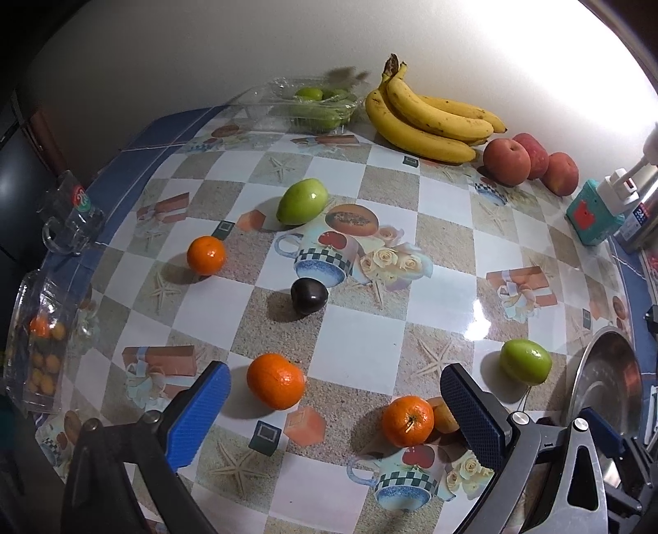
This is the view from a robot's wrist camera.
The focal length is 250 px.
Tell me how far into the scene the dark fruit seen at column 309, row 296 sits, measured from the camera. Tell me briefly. Maybe 19.1 cm.
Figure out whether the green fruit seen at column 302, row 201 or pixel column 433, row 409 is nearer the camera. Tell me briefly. Pixel column 433, row 409, it seems.
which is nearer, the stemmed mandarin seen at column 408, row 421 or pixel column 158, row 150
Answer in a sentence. The closer one is the stemmed mandarin seen at column 408, row 421.
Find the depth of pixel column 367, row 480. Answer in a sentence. That's 14.8 cm.
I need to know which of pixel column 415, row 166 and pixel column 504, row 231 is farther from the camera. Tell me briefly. Pixel column 415, row 166.
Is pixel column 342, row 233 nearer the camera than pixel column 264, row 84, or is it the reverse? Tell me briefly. Pixel column 342, row 233, I think.
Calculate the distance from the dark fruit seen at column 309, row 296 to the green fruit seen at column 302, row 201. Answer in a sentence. It's about 9.1 cm.
